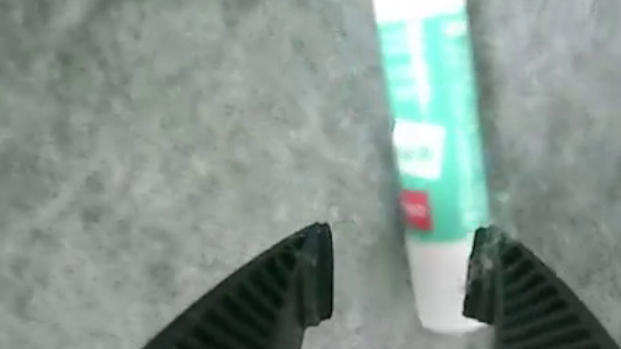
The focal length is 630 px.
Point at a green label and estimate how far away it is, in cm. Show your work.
Location: (436, 108)
Edges: (422, 18), (450, 240)
Apparent span = √((450 − 422)² + (240 − 18)²) = 224 px
Physical span ≈ 4.9 cm
Distance from the camera = focal length × physical span ÷ apparent span = 630 × 4.9 ÷ 224 = 13.8 cm
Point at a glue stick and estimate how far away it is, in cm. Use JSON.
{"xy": [431, 143], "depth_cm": 13.7}
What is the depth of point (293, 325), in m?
0.109
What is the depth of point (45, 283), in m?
0.149
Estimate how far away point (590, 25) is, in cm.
15.1
